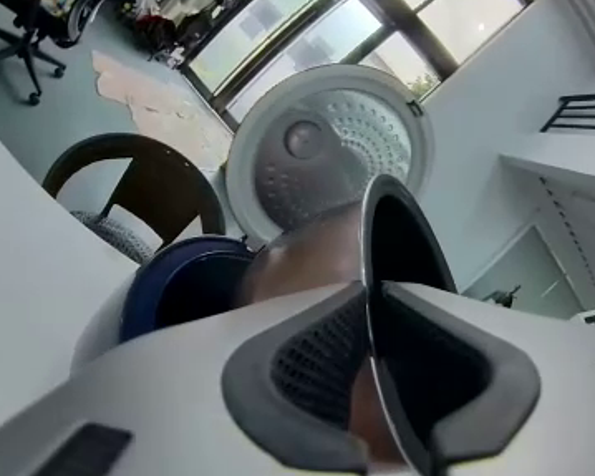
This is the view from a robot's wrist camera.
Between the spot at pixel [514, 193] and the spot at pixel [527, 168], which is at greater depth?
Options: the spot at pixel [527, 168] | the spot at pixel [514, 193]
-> the spot at pixel [514, 193]
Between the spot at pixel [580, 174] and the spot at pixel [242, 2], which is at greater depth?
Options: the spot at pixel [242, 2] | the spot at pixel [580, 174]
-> the spot at pixel [242, 2]
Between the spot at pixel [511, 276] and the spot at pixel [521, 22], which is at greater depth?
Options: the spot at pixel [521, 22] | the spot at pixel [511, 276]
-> the spot at pixel [511, 276]
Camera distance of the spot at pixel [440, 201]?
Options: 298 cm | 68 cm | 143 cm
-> 298 cm
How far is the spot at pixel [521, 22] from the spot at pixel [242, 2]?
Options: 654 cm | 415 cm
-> 415 cm
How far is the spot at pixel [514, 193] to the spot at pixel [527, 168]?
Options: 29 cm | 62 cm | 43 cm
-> 62 cm
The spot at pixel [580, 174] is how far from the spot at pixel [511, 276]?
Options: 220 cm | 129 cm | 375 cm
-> 220 cm
